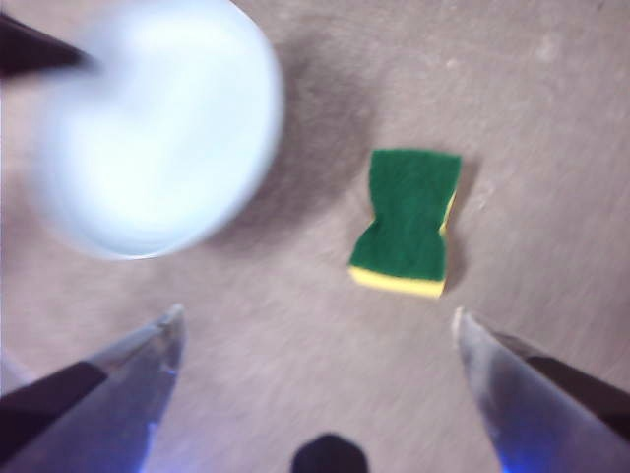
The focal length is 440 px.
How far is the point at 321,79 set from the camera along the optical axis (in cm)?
41.7

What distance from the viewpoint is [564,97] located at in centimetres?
35.0

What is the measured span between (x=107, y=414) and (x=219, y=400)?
284 mm

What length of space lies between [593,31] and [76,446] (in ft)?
1.44

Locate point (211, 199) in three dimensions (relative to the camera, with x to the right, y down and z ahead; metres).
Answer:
(-0.083, -0.026, 0.330)

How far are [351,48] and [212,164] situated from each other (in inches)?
7.26

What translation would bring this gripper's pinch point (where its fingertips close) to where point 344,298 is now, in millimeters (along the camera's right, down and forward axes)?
(17, 23, 210)

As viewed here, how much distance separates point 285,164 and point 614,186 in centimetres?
25.5

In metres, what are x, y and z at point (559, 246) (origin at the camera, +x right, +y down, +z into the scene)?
(0.167, 0.008, 0.314)

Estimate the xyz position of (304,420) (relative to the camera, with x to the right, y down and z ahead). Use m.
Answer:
(-0.013, 0.134, 0.321)

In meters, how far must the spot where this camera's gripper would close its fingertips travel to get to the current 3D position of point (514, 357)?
0.06

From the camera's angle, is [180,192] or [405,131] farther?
[405,131]

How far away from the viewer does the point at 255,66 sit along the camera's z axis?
32.5 cm

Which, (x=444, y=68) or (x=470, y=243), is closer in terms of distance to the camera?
(x=470, y=243)

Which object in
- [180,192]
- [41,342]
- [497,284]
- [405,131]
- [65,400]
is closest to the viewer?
[65,400]

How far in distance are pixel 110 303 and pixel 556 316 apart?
0.36 metres

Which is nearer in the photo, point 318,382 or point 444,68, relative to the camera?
point 318,382

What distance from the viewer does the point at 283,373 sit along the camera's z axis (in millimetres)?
337

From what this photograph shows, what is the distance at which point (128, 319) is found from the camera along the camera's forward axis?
389 mm

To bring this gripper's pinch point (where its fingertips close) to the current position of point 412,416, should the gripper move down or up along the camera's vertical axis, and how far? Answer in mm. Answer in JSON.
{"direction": "down", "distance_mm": 98}

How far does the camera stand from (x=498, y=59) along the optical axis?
0.38m

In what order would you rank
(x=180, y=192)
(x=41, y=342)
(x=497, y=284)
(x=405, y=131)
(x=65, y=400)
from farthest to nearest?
1. (x=41, y=342)
2. (x=405, y=131)
3. (x=180, y=192)
4. (x=497, y=284)
5. (x=65, y=400)

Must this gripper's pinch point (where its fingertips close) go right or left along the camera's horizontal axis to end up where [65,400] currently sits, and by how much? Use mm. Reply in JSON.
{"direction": "left", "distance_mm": 39}

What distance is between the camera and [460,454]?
289 millimetres

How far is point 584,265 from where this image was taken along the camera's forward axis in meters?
0.31

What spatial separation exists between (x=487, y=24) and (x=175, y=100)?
27.5 centimetres

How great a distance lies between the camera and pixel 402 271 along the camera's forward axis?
304 mm
